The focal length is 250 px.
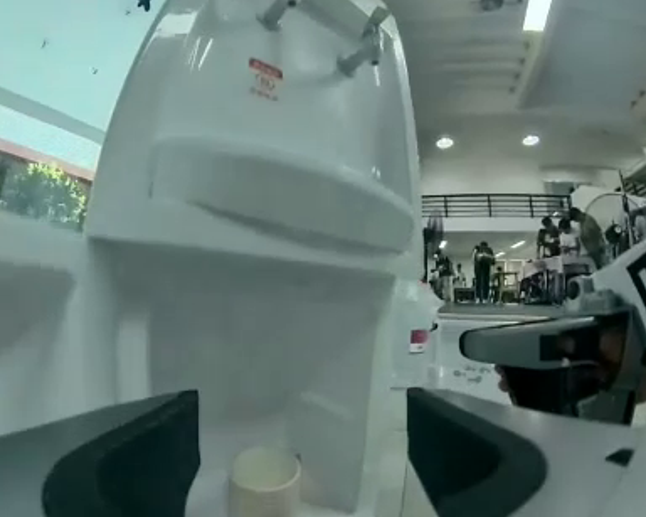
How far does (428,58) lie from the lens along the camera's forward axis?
2268 mm

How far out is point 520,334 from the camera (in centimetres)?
16.5

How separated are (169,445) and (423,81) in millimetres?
3598

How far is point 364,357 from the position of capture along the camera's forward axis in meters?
0.285

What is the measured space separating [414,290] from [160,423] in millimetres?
1083

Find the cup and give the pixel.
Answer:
(263,494)

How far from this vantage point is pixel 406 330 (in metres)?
0.943

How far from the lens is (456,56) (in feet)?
7.123

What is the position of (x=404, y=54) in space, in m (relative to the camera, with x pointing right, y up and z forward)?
(0.905, 2.202, 2.278)

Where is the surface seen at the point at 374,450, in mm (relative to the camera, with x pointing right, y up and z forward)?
(66, -237, 267)

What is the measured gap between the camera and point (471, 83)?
249.8 centimetres

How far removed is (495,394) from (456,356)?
23.4 centimetres

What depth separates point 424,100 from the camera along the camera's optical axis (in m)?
2.920

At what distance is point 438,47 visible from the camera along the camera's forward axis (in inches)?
83.30

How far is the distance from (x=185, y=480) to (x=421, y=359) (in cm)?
103.0
